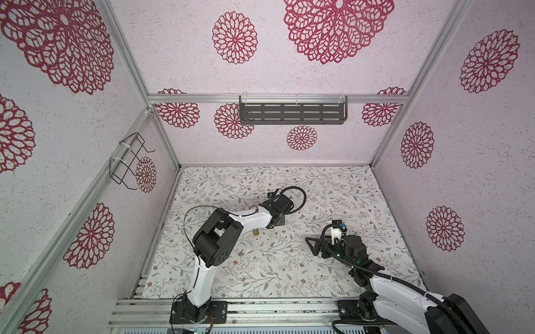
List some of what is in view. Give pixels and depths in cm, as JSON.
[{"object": "aluminium base rail", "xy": [299, 312], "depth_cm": 76.7}, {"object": "right black corrugated cable", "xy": [418, 290], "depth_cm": 50.5}]
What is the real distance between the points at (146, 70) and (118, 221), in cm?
62.7
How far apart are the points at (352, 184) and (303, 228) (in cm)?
40.8
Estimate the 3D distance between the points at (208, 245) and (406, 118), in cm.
106.1
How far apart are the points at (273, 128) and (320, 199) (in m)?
0.450
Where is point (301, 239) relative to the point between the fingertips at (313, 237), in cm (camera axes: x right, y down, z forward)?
-3.6, 2.8, 7.9
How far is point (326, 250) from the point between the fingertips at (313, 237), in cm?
10.9
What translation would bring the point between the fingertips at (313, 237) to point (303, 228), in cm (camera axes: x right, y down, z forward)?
-2.4, -1.5, 11.0
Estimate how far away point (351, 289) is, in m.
0.808
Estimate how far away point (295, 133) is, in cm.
112.9
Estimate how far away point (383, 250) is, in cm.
90.4
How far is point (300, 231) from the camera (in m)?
0.964
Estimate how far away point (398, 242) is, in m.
0.931
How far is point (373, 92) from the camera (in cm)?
94.8
